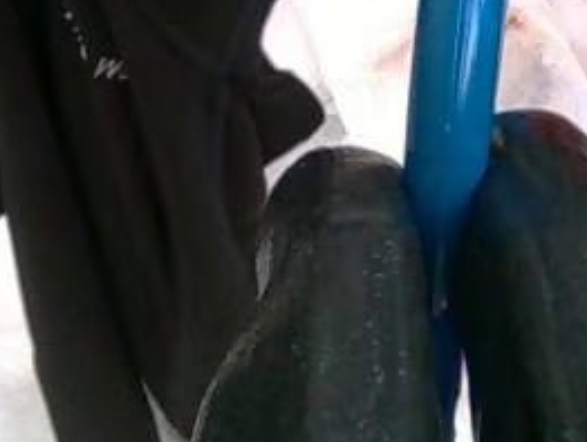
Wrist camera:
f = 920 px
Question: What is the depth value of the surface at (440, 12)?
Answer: I'd say 9.0 centimeters.

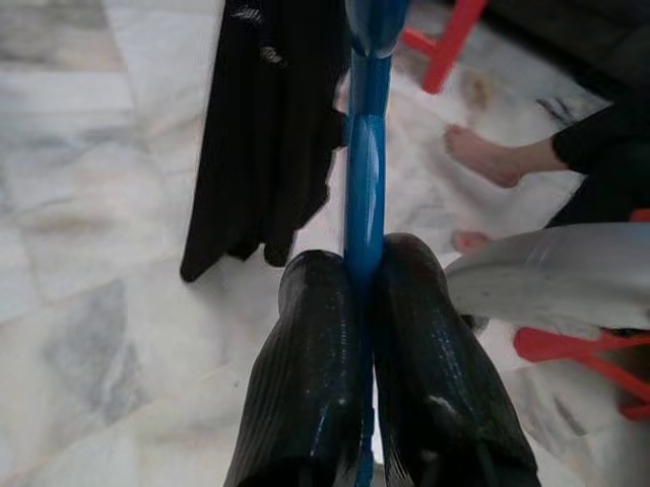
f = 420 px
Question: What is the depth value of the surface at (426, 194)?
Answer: I'd say 108.9 centimeters.

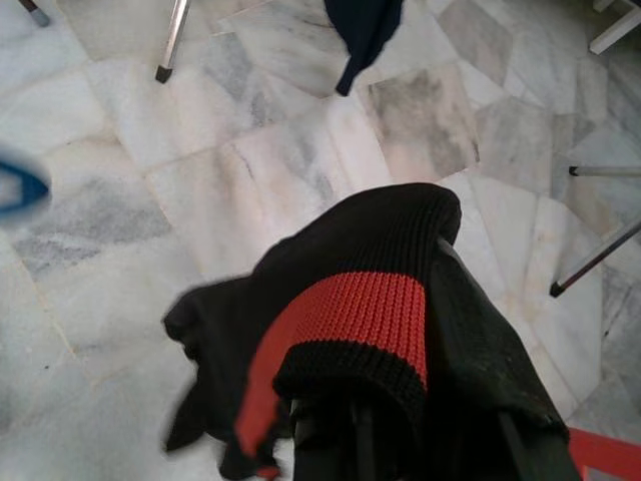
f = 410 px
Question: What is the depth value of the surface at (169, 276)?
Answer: I'd say 79.6 centimeters.

